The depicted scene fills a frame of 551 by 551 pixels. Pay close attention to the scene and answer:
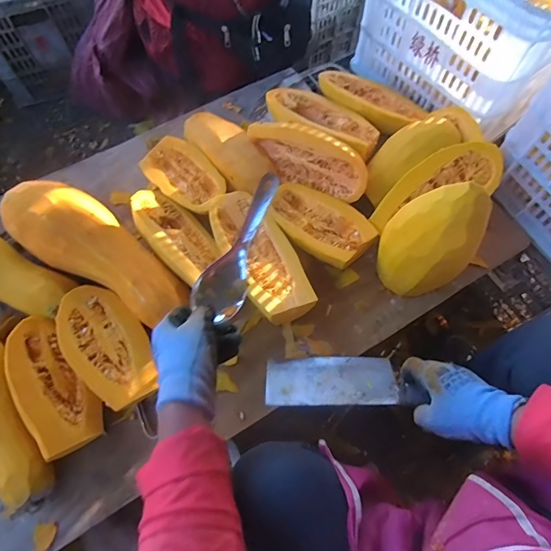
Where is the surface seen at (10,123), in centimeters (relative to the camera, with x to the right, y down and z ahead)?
(-79.8, -45.9, 120.3)

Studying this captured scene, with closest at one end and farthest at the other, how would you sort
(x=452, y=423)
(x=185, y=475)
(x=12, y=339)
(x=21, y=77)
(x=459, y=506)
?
(x=185, y=475) → (x=459, y=506) → (x=452, y=423) → (x=12, y=339) → (x=21, y=77)

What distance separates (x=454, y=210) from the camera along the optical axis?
19.33 inches

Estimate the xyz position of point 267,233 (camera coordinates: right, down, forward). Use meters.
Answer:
(-0.013, -0.069, 0.656)

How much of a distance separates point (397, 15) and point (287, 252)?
0.482m

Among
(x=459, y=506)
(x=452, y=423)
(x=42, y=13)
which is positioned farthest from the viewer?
(x=42, y=13)

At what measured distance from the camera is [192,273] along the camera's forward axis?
61.8 cm

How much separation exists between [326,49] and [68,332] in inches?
43.29

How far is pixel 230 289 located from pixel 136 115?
781 millimetres

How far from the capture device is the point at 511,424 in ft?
1.418

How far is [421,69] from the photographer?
750 millimetres

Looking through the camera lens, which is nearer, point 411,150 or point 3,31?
point 411,150

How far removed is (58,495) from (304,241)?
1.673ft

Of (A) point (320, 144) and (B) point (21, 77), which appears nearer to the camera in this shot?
(A) point (320, 144)

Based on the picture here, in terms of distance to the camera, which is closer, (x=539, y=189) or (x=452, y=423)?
(x=452, y=423)

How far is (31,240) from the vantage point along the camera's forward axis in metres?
0.609

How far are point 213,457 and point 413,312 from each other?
425mm

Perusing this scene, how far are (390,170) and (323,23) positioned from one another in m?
0.680

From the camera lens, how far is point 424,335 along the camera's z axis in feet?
3.021

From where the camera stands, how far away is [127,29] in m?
0.920

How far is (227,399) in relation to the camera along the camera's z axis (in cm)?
60.5

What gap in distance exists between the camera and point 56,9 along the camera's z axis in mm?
1016

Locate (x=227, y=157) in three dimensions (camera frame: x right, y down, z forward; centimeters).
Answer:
(-8.5, -20.9, 70.5)
